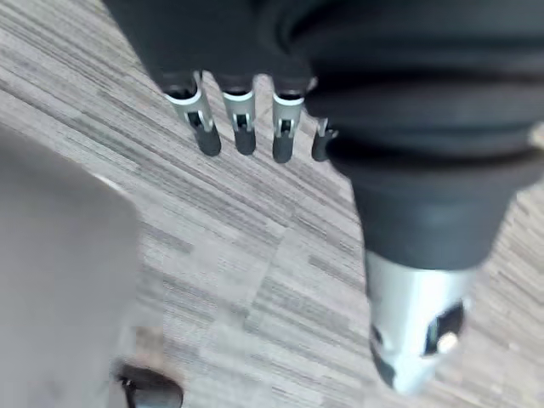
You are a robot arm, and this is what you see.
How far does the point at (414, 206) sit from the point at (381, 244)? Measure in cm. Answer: 2.3 cm
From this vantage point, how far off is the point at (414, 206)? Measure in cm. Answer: 8.2 cm
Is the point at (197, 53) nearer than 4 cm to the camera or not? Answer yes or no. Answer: No
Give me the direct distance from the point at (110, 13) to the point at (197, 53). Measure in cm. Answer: 2.1 cm
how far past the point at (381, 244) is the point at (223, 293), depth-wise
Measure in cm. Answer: 47.5 cm
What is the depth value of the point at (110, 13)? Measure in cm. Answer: 6.3 cm
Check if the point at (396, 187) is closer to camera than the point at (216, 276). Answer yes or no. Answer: Yes
